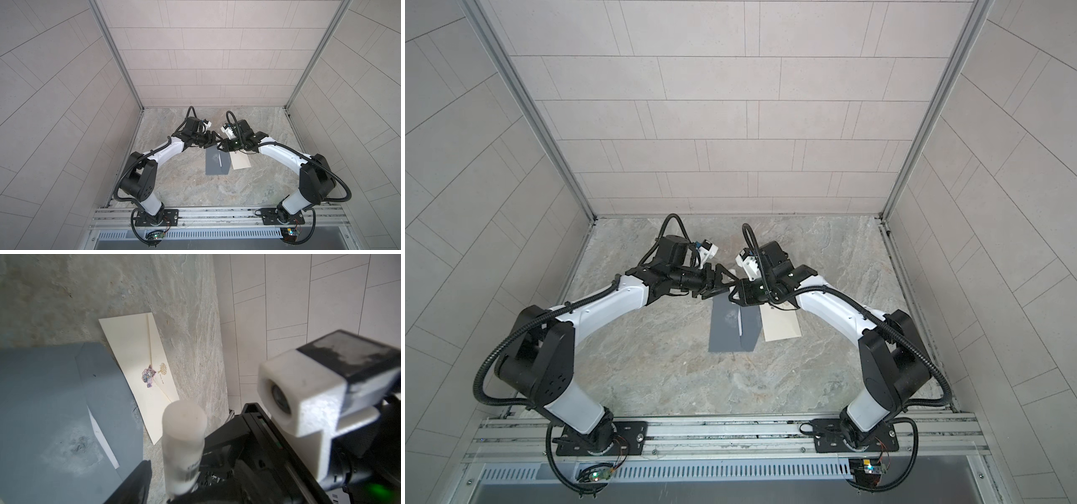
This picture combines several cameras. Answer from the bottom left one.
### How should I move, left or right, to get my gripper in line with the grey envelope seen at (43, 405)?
left

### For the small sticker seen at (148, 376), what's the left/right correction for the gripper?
left by 8.3 centimetres

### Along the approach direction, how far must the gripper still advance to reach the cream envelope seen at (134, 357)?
approx. 17.7 centimetres

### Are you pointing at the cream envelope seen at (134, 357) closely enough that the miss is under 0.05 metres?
no

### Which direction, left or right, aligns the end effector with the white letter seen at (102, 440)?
left

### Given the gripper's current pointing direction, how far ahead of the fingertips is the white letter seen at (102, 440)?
approx. 8.7 centimetres

